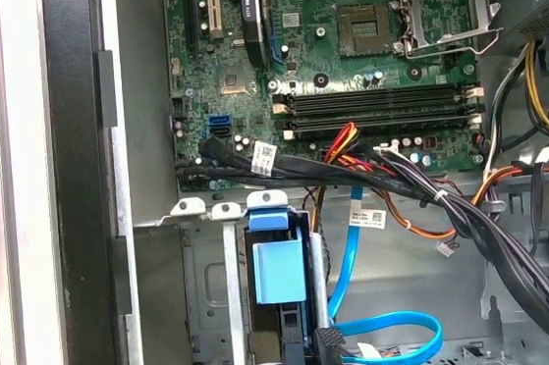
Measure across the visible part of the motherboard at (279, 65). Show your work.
Physical size ≈ 24.2 cm
Edge pixels: (170, 65), (475, 65)
Size in pixels = 475 - 170 = 305 px
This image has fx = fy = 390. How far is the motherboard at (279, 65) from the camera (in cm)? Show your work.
Distance from the camera = focal length · physical size / size in pixels = 390 · 24.2 / 305 = 30.9 cm
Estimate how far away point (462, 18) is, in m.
0.30
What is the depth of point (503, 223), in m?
0.28
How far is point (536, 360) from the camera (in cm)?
27.0
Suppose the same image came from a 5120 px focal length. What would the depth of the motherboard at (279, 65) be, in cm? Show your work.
Distance from the camera = focal length · physical size / size in pixels = 5120 · 24.2 / 305 = 406.2 cm
